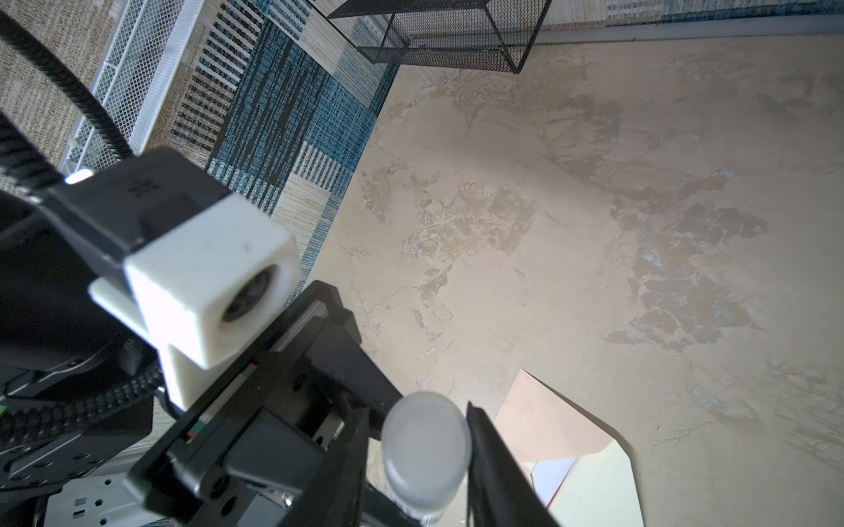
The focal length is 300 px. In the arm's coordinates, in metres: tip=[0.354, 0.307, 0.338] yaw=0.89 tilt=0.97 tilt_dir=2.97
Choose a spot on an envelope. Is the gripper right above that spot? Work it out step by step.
Envelope: pixel (548, 424)
Spot straight below the gripper: (414, 429)
Error right in the image ≈ -0.035 m (as if seen from straight overhead; perspective puts the point's pixel right of the landing spot)
Error up in the image ≈ -0.041 m
Image right, in the arm's axes = (cos(yaw), sin(yaw)) = (cos(0.89), sin(0.89)) = (0.629, 0.777)
Image up, in the arm's axes = (-sin(yaw), cos(yaw)) = (-0.777, 0.629)
Move = error right × image right + error up × image up = -0.035 × (0.629, 0.777) + (-0.041) × (-0.777, 0.629) = (0.010, -0.053) m
Target = tip + move = (0.354, 0.307) + (0.010, -0.053) = (0.364, 0.254) m
Distance to move = √(0.010² + (-0.053)²) = 0.054 m
Lined up (within 0.02 m)? 0.054 ≥ 0.02, so no
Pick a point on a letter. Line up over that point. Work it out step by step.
Letter: pixel (551, 477)
Spot straight below the gripper: (414, 429)
Error right in the image ≈ -0.040 m (as if seen from straight overhead; perspective puts the point's pixel right of the landing spot)
Error up in the image ≈ -0.092 m
Image right, in the arm's axes = (cos(yaw), sin(yaw)) = (cos(0.89), sin(0.89)) = (0.629, 0.777)
Image up, in the arm's axes = (-sin(yaw), cos(yaw)) = (-0.777, 0.629)
Move = error right × image right + error up × image up = -0.040 × (0.629, 0.777) + (-0.092) × (-0.777, 0.629) = (0.046, -0.089) m
Target = tip + move = (0.354, 0.307) + (0.046, -0.089) = (0.400, 0.218) m
Distance to move = √(0.046² + (-0.089)²) = 0.100 m
Already lined up (within 0.02 m)? 0.100 ≥ 0.02, so no
